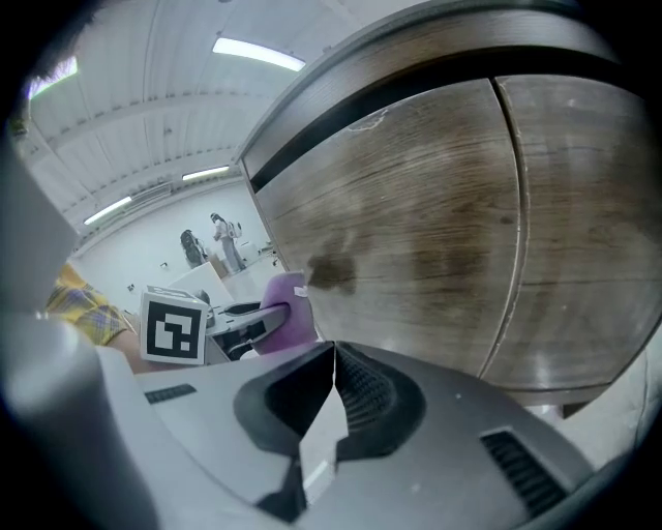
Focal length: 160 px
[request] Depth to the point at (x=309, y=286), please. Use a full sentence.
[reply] Along the camera's viewing axis, the point at (x=309, y=286) is 0.314 m out.
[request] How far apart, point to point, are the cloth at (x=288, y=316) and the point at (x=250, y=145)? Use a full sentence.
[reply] The distance of the cloth at (x=288, y=316) from the point at (x=250, y=145) is about 0.304 m.
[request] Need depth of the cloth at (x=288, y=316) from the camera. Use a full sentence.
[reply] The camera sees the cloth at (x=288, y=316) at a depth of 0.234 m.
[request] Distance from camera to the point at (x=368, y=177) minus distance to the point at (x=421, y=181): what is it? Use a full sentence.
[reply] The extra depth of the point at (x=368, y=177) over the point at (x=421, y=181) is 0.026 m.
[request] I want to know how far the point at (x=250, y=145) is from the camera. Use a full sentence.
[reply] The point at (x=250, y=145) has a depth from the camera of 0.219 m.
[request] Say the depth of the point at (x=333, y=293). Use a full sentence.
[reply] The photo places the point at (x=333, y=293) at a depth of 0.282 m.
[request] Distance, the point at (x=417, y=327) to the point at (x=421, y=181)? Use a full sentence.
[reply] The estimated distance from the point at (x=421, y=181) to the point at (x=417, y=327) is 0.198 m.
